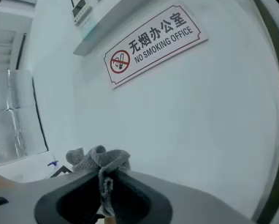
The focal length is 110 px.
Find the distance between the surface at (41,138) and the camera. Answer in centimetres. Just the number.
54.6
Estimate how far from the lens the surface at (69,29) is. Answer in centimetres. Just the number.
35.8
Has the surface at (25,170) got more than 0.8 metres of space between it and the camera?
no
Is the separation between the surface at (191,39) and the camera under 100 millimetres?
no
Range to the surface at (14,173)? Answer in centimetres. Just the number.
30.1
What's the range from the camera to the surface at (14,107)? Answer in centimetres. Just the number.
42.3
